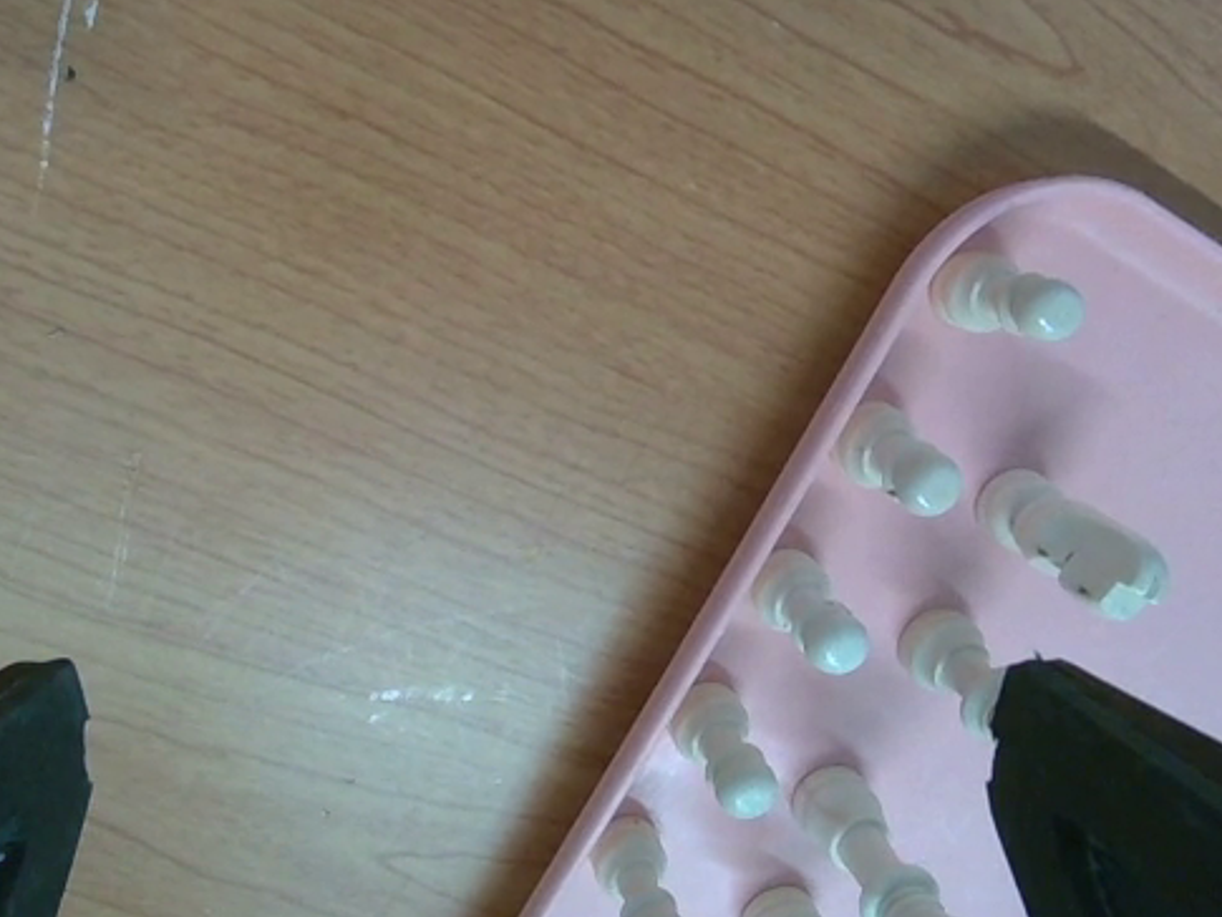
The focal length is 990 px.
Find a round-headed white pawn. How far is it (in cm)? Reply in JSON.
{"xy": [711, 721], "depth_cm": 19.6}
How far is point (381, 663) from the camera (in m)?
0.19
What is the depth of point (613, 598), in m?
0.20
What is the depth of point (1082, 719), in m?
0.08
